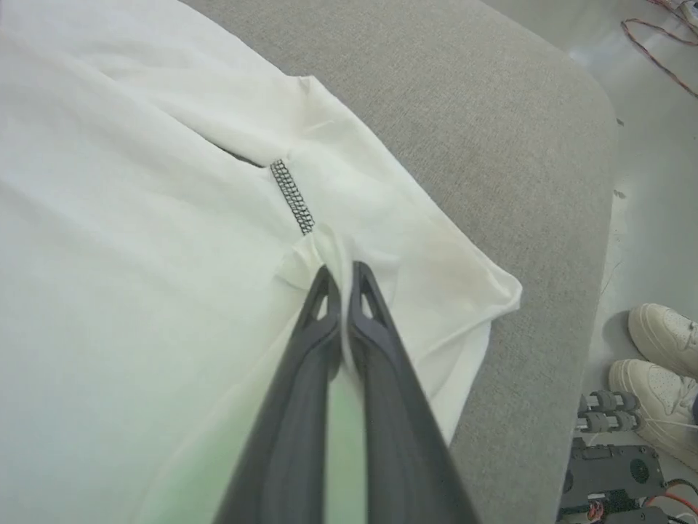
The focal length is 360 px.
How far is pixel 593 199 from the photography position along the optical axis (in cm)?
27.0

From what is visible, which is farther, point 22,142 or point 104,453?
point 22,142

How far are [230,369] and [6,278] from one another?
10.9 cm

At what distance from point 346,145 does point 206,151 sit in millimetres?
79

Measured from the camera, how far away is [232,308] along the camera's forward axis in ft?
0.565

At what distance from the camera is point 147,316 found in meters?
0.162

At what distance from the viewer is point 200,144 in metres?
0.184

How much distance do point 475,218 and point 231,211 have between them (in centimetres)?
15.2

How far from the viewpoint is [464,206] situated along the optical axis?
0.774ft

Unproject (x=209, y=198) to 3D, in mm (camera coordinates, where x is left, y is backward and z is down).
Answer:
(72, -181, -33)

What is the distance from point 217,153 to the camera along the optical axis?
0.607 feet

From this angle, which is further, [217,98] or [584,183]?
[584,183]

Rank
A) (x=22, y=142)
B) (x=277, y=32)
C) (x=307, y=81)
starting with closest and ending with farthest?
(x=22, y=142) → (x=307, y=81) → (x=277, y=32)

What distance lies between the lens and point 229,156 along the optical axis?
18.8cm

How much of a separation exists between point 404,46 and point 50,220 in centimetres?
27.6

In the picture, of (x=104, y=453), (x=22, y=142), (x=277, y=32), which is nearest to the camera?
(x=104, y=453)

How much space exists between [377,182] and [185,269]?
0.377 feet

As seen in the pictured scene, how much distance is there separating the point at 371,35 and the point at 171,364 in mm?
277

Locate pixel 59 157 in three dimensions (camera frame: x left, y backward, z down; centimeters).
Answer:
(14.7, -16.8, -5.3)

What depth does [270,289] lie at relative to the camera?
0.178 m

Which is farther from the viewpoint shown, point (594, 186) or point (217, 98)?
point (594, 186)

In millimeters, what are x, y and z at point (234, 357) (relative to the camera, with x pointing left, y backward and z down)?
(54, -166, 45)

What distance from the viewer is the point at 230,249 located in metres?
0.180
